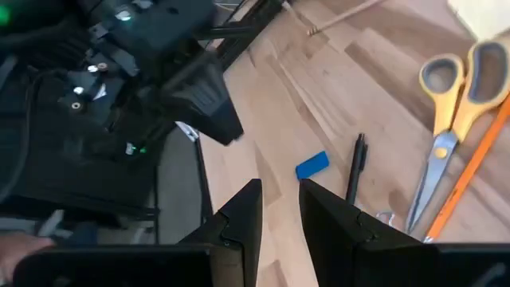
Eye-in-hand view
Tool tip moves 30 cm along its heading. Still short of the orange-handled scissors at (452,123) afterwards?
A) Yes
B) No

B

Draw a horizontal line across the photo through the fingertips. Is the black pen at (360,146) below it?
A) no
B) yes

A

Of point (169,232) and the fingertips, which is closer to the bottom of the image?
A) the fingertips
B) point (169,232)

B

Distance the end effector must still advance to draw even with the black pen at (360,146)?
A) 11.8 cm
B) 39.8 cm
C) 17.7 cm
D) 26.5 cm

C

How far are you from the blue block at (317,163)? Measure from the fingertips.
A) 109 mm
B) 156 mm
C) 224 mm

C

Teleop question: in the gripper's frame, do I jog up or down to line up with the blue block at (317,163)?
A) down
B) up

A

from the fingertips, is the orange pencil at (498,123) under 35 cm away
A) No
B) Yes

B

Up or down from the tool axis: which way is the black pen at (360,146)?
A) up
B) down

B

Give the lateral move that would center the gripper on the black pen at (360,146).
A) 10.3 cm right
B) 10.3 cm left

A

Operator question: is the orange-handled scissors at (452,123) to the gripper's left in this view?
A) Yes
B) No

B

